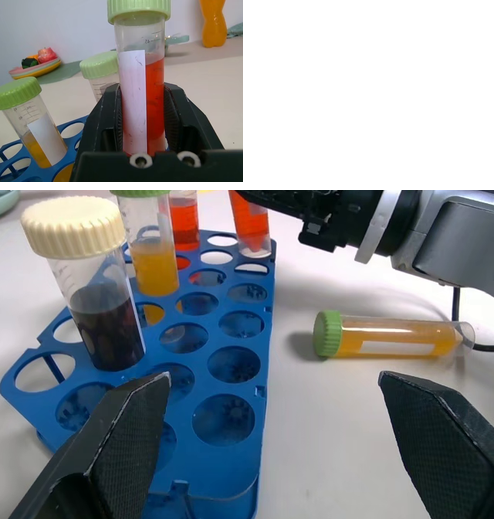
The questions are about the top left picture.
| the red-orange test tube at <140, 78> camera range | 3.2 in |
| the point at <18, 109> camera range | 4.7 in |
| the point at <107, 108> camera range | 2.8 in |
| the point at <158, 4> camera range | 2.8 in |
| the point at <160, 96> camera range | 3.4 in |
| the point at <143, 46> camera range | 3.1 in |
